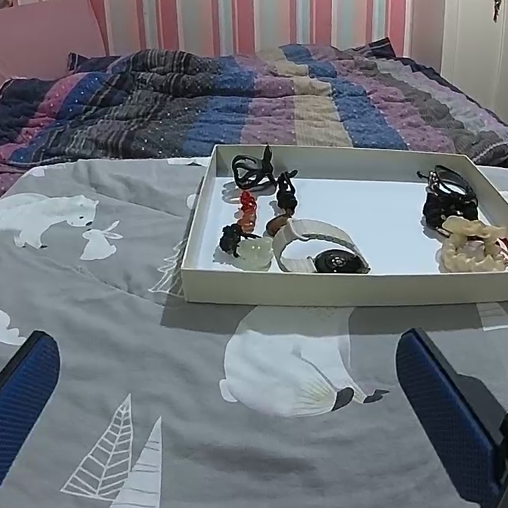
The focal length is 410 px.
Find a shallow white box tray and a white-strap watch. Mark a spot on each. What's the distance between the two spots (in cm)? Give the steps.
Shallow white box tray: pixel (371, 193), depth ~ 46.4 cm
White-strap watch: pixel (297, 229), depth ~ 37.8 cm
Offset across the image ~ 11.3 cm
Depth offset = 46.4 - 37.8 = 8.6 cm
Total distance = sqrt(offset across the image**2 + depth offset**2) = sqrt(11.3**2 + 8.6**2) = 14.2 cm
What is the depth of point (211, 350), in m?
0.281
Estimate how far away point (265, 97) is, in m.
1.609
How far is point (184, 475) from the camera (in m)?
0.200
